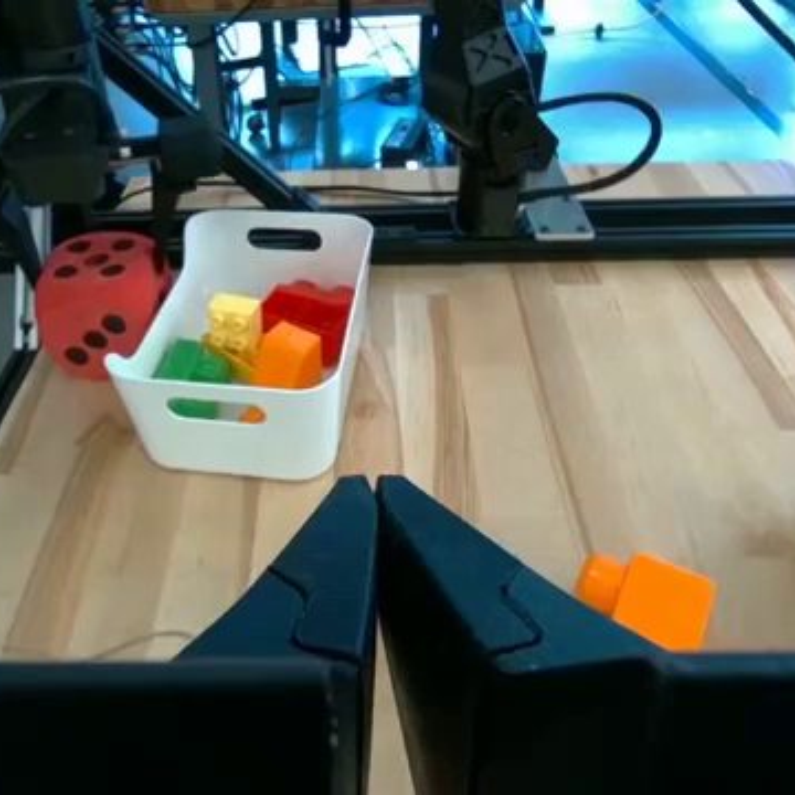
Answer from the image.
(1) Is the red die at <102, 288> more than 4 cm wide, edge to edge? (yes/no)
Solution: Yes
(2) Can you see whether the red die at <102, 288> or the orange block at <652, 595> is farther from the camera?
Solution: The red die, by depth.
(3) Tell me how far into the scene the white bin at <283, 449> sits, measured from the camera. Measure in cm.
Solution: The depth is 42.0 cm.
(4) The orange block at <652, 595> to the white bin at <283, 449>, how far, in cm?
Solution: About 20.6 cm apart.
